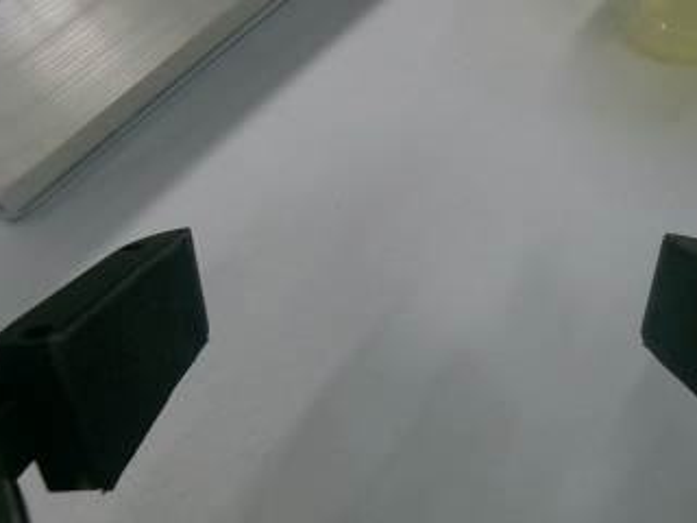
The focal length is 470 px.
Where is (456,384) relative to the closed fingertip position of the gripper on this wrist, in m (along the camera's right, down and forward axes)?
(0.010, 0.033, 0.021)

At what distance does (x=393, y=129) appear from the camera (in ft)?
0.589

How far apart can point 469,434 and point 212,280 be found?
9.6 cm

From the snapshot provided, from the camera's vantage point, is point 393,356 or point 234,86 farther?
point 234,86

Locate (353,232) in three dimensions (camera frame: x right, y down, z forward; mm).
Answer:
(2, -10, 161)

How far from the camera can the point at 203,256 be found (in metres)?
0.169

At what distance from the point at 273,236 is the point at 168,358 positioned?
8.8 centimetres

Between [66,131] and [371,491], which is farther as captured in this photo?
[66,131]

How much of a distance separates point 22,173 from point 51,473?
6.13 inches

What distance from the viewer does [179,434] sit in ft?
0.462

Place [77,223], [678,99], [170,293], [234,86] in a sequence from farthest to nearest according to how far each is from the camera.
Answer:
1. [234,86]
2. [77,223]
3. [678,99]
4. [170,293]

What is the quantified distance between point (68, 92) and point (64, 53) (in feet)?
0.092

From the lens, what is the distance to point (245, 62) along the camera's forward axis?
8.47 inches

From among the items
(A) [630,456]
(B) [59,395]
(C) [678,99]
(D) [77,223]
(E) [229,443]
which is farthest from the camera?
(D) [77,223]

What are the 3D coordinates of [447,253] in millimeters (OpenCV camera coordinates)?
(32, -2, 150)

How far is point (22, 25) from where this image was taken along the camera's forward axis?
0.777ft

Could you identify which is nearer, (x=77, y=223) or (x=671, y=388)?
(x=671, y=388)

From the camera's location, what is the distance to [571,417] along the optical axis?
12.0 cm

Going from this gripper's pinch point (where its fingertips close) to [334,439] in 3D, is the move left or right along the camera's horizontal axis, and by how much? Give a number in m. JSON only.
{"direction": "left", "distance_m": 0.024}

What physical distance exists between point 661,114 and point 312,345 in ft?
0.479

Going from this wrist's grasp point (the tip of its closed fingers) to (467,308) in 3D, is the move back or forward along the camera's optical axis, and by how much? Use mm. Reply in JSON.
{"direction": "forward", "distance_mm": 30}

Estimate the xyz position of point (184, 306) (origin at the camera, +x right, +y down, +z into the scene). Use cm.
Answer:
(-2.9, 0.8, 8.8)

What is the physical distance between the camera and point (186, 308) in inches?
3.51

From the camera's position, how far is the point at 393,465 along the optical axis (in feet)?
0.408

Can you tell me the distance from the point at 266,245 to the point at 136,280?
0.293 feet

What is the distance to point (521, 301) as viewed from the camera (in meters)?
0.138

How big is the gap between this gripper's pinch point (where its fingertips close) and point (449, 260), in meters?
0.041
